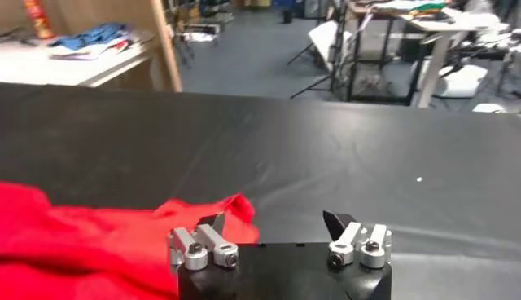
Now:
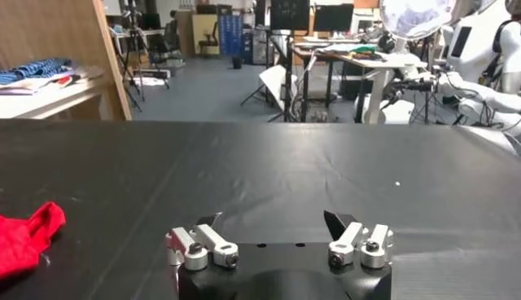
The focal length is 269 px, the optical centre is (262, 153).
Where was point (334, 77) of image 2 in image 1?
[392, 35]
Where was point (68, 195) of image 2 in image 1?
[119, 164]
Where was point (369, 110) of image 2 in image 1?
[427, 78]
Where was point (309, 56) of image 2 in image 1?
[364, 14]
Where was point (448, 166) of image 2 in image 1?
[485, 164]
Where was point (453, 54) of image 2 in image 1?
out of view
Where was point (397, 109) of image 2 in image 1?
[463, 77]
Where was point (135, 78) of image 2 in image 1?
[185, 34]
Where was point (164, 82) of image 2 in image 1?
[212, 38]
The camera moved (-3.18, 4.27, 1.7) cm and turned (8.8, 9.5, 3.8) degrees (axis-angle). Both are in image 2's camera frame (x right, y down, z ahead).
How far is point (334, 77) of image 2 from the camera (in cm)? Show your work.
Same point in image 1: (392, 35)
Lens distortion: small
Corrected for the turn = (392, 35) rotated by (-8.8, -9.5, -3.8) degrees = (330, 81)
Shift in x = 330 - 334 = -4 px, too small to triangulate
Depth by eye ~ 388.7 cm
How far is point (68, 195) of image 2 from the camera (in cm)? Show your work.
Same point in image 1: (119, 164)
Lens distortion: small
Corrected for the turn = (119, 164) rotated by (-8.8, -9.5, -3.8) degrees = (54, 222)
Shift in y = 222 - 195 = 27 px
Pixels from centre = 222 - 153 = 69 px
Depth = (focal length * move down - pixels from centre * move ahead) / shift = (269 * 4.27 - 69 * 1.7) / 27 = (1148.63 - 117.3) / 27 = 1031.33 / 27 = 38.2 cm
